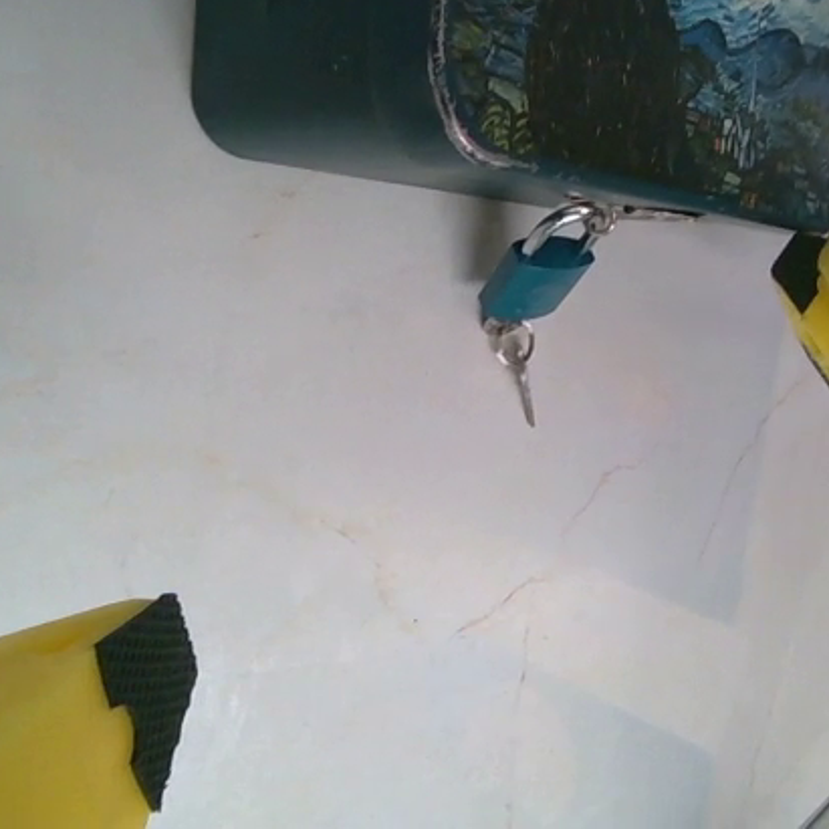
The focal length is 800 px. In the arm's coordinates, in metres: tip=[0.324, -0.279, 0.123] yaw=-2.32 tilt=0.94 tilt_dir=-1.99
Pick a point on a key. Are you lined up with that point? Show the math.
Key: at (511, 339)
Where the gripper would land, going straight down: (120, 466)
Offset right in the picture ≈ 0.118 m
Offset up in the picture ≈ 0.008 m
Picture right, in the arm's axes = (cos(yaw), sin(yaw)) = (cos(-2.32), sin(-2.32)) = (-0.681, -0.732)
Picture up, in the arm's axes = (-sin(yaw), cos(yaw)) = (0.732, -0.681)
Move = offset right × picture right + offset up × picture up = 0.118 × (-0.681, -0.732) + 0.008 × (0.732, -0.681) = (-0.075, -0.092) m
Goal = tip + move = (0.324, -0.279) + (-0.075, -0.092) = (0.249, -0.371) m
Distance to move = √((-0.075)² + (-0.092)²) = 0.119 m
Lined up (within 0.02 m)? 0.119 ≥ 0.02, so no
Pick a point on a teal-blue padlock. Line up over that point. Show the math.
Teal-blue padlock: at (543, 265)
Where the gripper would land, going straight down: (120, 466)
Offset right in the picture ≈ 0.097 m
Offset up in the picture ≈ 0.034 m
Picture right, in the arm's axes = (cos(yaw), sin(yaw)) = (cos(-2.32), sin(-2.32)) = (-0.681, -0.732)
Picture up, in the arm's axes = (-sin(yaw), cos(yaw)) = (0.732, -0.681)
Move = offset right × picture right + offset up × picture up = 0.097 × (-0.681, -0.732) + 0.034 × (0.732, -0.681) = (-0.041, -0.094) m
Goal = tip + move = (0.324, -0.279) + (-0.041, -0.094) = (0.283, -0.373) m
Distance to move = √((-0.041)² + (-0.094)²) = 0.103 m
Already lined up (within 0.02 m)? 0.103 ≥ 0.02, so no
